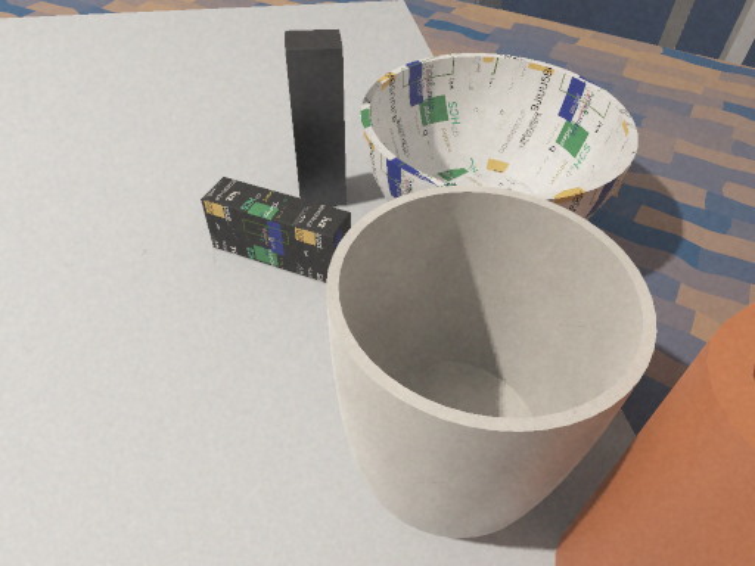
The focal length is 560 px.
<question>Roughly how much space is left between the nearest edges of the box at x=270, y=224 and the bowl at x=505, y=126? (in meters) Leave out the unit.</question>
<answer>0.02</answer>
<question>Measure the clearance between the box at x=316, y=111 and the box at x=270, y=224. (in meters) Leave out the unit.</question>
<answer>0.03</answer>
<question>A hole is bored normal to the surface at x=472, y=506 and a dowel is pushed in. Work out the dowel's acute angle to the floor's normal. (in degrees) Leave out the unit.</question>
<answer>86</answer>
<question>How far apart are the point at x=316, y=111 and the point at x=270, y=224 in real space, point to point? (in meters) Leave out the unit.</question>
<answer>0.06</answer>
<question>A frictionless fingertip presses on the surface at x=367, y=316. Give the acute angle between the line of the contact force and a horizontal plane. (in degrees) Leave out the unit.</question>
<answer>4</answer>
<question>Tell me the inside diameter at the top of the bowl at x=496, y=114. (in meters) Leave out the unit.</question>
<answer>0.13</answer>
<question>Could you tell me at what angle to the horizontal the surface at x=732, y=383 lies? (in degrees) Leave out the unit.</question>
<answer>0</answer>
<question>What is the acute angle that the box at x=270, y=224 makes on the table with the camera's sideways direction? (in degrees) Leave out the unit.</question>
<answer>22</answer>
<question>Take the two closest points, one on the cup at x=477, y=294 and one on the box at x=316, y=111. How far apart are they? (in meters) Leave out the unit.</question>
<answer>0.11</answer>
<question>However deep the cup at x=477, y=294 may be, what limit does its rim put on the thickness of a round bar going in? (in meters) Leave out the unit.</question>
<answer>0.09</answer>
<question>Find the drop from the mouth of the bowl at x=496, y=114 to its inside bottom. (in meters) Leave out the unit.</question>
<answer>0.06</answer>
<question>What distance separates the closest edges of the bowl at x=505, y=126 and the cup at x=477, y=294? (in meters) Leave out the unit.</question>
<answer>0.03</answer>
